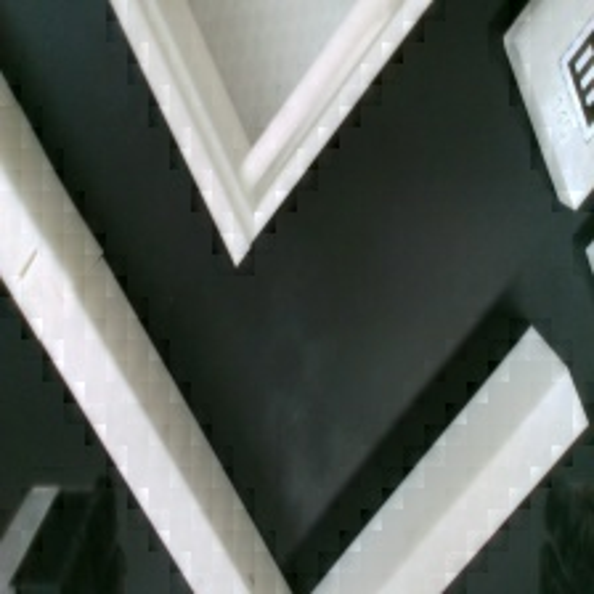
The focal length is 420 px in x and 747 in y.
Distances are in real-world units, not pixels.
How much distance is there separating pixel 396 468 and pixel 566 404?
80 millimetres

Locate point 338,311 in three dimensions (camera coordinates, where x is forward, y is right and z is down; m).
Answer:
(0.208, 0.018, 0.005)

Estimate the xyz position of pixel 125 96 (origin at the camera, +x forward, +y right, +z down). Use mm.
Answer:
(188, -78, -49)

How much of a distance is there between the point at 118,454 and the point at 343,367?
0.353ft

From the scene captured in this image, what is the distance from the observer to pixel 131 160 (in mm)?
193

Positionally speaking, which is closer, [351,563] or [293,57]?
[293,57]

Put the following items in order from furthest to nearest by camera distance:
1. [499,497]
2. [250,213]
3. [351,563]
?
[351,563] → [499,497] → [250,213]

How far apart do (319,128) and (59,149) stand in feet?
0.42

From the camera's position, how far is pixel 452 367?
215mm

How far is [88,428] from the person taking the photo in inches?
8.47

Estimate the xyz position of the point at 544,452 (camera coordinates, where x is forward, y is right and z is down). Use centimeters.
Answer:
(19.1, 11.0, 4.1)

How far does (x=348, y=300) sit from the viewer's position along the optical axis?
0.680 feet

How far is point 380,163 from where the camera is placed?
19.6 cm

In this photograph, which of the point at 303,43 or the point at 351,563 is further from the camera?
the point at 351,563

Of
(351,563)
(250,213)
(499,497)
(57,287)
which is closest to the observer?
(250,213)

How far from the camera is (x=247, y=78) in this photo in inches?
7.36

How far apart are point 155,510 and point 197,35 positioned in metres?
0.12

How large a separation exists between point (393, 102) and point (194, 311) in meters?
0.11

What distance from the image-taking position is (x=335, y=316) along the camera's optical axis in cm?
20.8

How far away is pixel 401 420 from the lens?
0.720 ft

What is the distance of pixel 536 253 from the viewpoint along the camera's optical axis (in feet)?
0.68

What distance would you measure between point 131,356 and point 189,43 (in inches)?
3.32
